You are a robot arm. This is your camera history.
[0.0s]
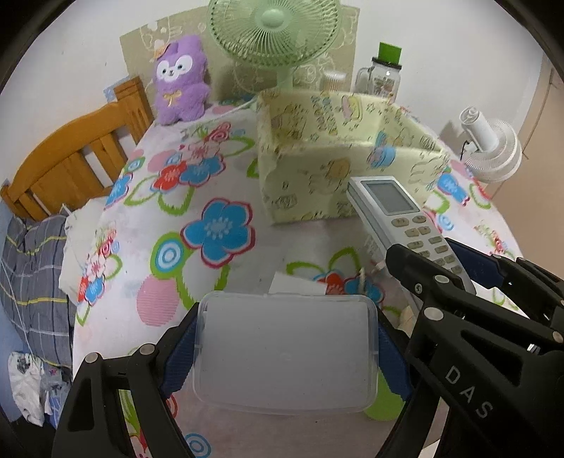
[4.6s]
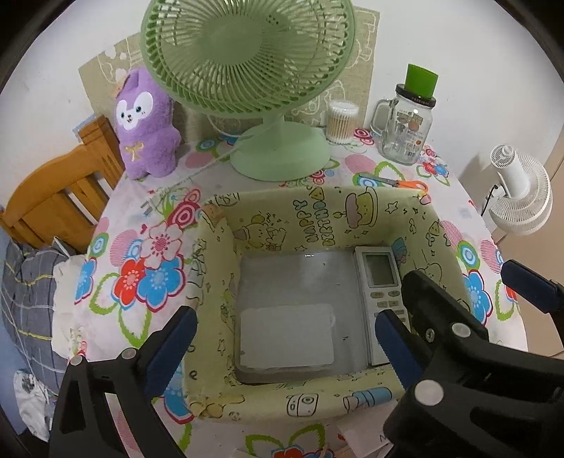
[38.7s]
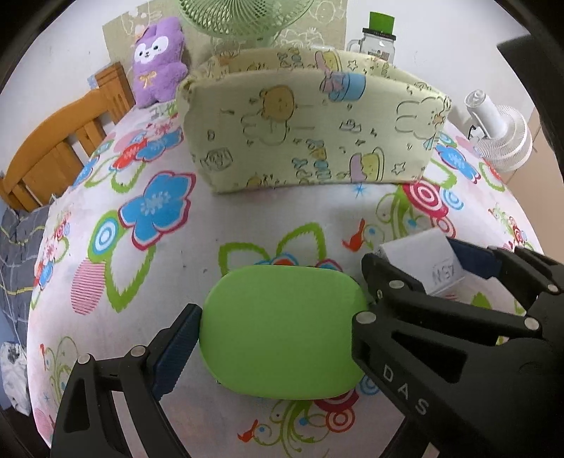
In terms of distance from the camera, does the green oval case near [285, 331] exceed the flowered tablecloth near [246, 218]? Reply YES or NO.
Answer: NO
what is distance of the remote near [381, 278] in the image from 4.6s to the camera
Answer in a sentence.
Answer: The z-distance from the camera to the remote near [381, 278] in the image from 4.6s is 19 cm.
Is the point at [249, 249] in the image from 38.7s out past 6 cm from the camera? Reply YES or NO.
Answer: YES
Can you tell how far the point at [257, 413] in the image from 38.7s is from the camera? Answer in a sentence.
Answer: The point at [257, 413] in the image from 38.7s lies at roughly 9 cm from the camera.
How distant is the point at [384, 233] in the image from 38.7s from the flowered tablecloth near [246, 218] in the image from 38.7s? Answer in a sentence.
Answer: The direct distance between the flowered tablecloth near [246, 218] in the image from 38.7s and the point at [384, 233] in the image from 38.7s works out to 11 cm.
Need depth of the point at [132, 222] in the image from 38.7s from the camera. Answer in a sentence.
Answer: The distance between the camera and the point at [132, 222] in the image from 38.7s comes out to 17 cm.
